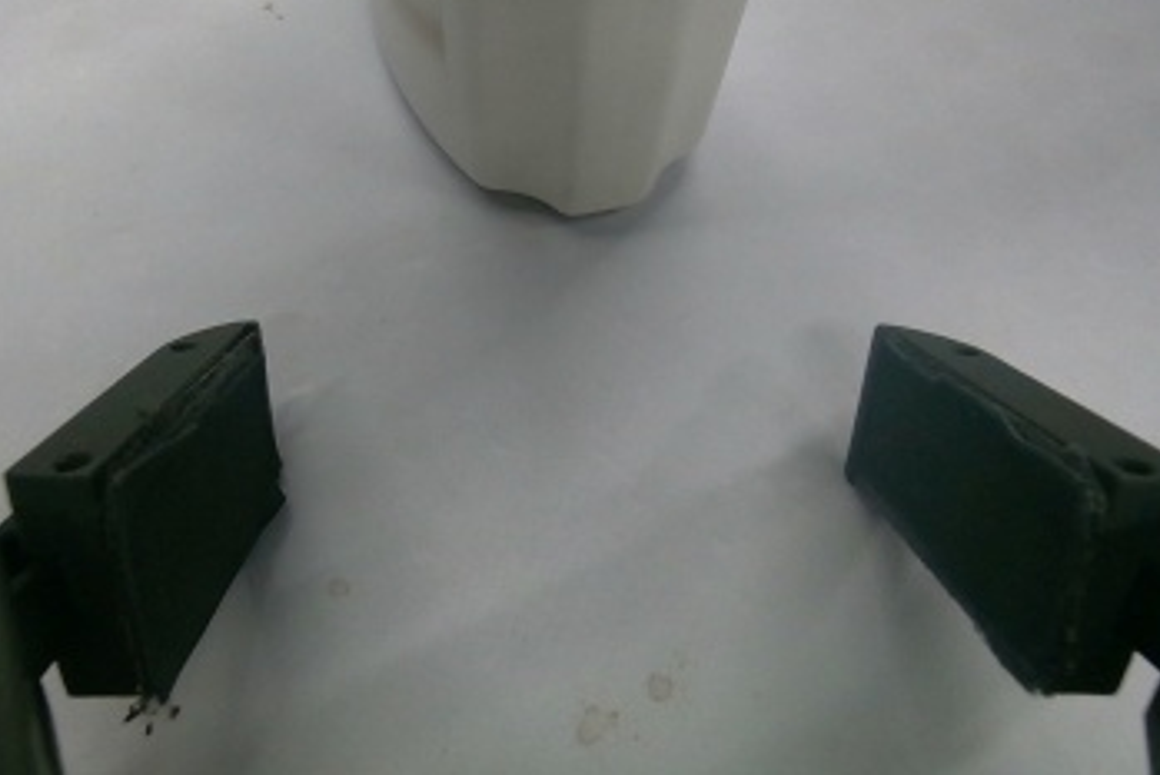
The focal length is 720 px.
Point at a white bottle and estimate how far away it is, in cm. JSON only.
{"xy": [556, 68], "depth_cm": 9.6}
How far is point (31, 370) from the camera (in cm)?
11.0
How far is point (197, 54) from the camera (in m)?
0.138
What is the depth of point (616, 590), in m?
0.098
